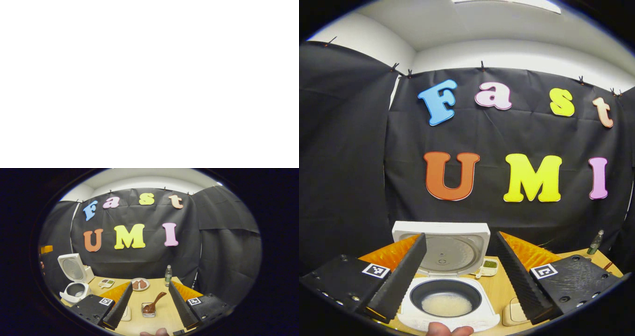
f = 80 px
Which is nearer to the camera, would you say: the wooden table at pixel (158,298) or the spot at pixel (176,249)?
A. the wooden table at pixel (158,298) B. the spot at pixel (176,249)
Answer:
A
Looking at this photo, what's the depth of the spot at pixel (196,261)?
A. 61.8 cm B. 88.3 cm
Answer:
B
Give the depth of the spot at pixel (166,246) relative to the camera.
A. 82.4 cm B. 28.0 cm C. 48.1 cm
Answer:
A
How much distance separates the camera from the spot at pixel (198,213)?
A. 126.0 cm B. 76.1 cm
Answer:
B
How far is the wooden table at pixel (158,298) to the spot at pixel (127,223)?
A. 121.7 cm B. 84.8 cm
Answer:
B
